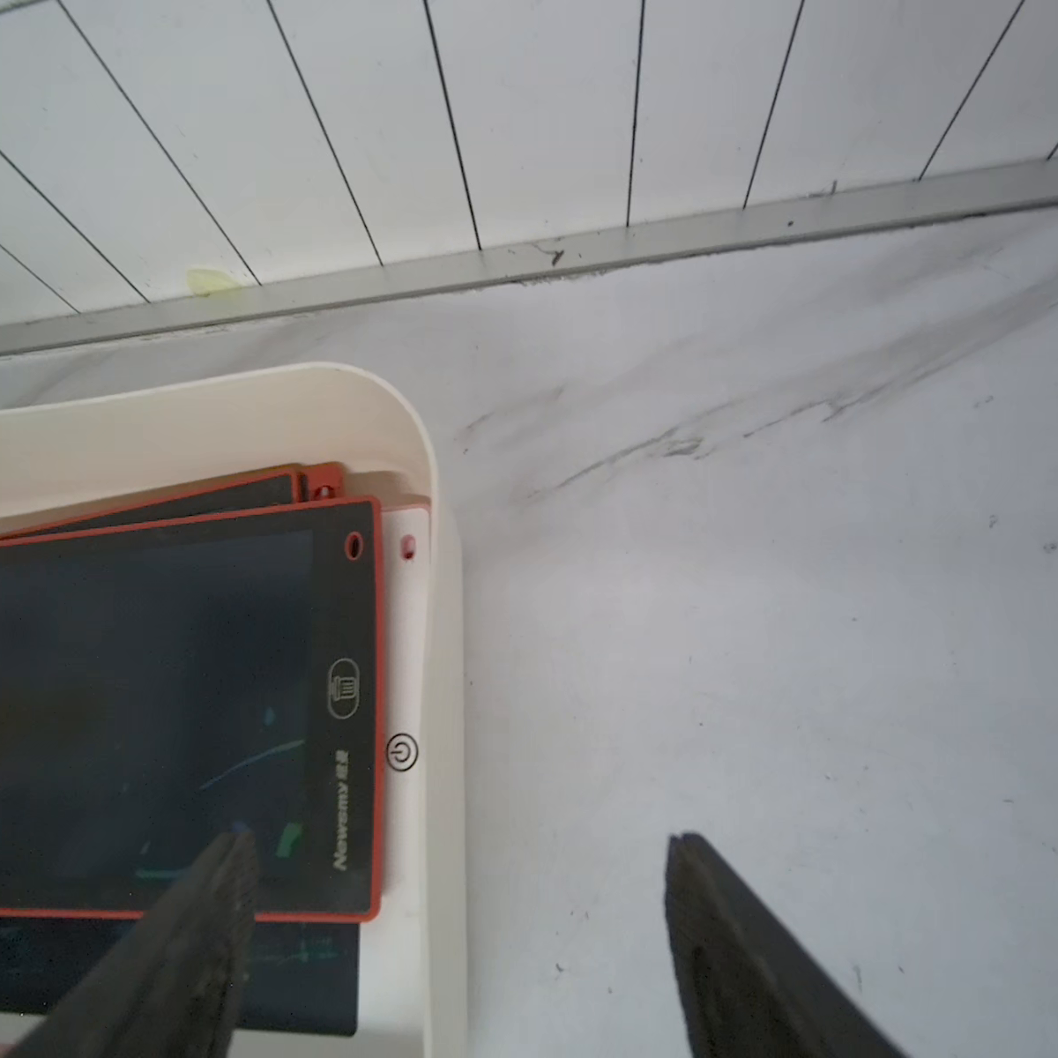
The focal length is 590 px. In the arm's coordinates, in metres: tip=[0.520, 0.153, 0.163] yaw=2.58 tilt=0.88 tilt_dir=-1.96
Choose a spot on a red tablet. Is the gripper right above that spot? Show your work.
Red tablet: pixel (143, 699)
Spot straight below the gripper: (537, 829)
Gap right in the picture ≈ -0.160 m
Gap up in the picture ≈ 0.044 m
Picture right, in the arm's axes = (cos(yaw), sin(yaw)) = (cos(2.58), sin(2.58)) = (-0.846, 0.533)
Picture up, in the arm's axes = (-sin(yaw), cos(yaw)) = (-0.533, -0.846)
Move = gap right × picture right + gap up × picture up = -0.160 × (-0.846, 0.533) + 0.044 × (-0.533, -0.846) = (0.112, -0.123) m
Target = tip + move = (0.520, 0.153) + (0.112, -0.123) = (0.632, 0.030) m
Distance to move = √(0.112² + (-0.123)²) = 0.166 m
Lined up (within 0.02 m)? 0.166 ≥ 0.02, so no
